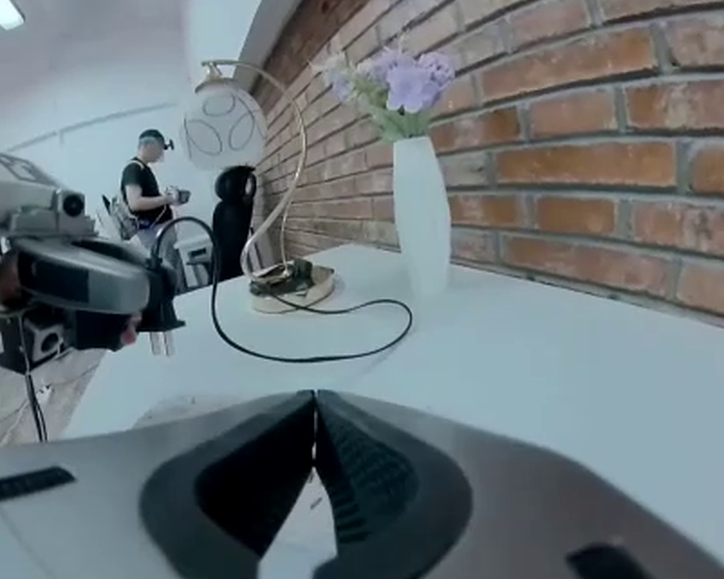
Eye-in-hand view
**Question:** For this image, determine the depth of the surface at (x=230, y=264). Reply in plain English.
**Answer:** From the lens, the surface at (x=230, y=264) is about 1.29 m away.

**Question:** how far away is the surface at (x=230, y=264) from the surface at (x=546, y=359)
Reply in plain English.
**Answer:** The surface at (x=546, y=359) and the surface at (x=230, y=264) sit about 1.37 m from each other.

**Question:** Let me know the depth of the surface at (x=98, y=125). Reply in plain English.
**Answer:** The camera depth at the surface at (x=98, y=125) is 1.58 m.

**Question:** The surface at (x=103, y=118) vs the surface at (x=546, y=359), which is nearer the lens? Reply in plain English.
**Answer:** In the comparison between the surface at (x=103, y=118) and the surface at (x=546, y=359), the closer to the camera is the surface at (x=546, y=359).

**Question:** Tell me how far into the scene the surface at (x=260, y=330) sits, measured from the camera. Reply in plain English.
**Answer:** The range from the camera to the surface at (x=260, y=330) is 0.36 m.

